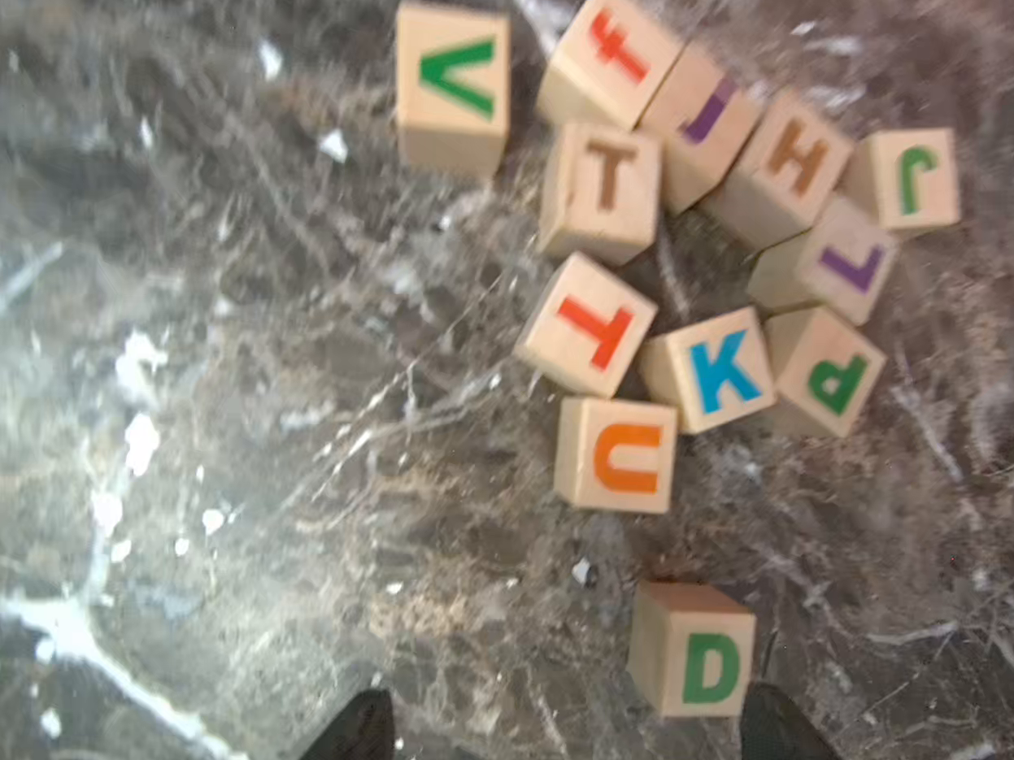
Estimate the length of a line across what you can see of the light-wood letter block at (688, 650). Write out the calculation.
True size ≈ 3.8 cm
Endpoints: (630, 645), (751, 657)
Apparent size = √((751 - 630)² + (657 - 645)²) = 122 px
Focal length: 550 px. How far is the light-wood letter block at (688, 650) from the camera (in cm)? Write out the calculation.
Depth = focal length · true size / apparent size = 550 · 3.8 / 122 = 17.1 cm
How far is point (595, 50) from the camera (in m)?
0.155
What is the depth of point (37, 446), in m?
0.154
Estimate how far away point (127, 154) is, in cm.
15.7
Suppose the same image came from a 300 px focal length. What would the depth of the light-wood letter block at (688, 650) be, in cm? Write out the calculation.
Depth = focal length · true size / apparent size = 300 · 3.8 / 122 = 9.3 cm
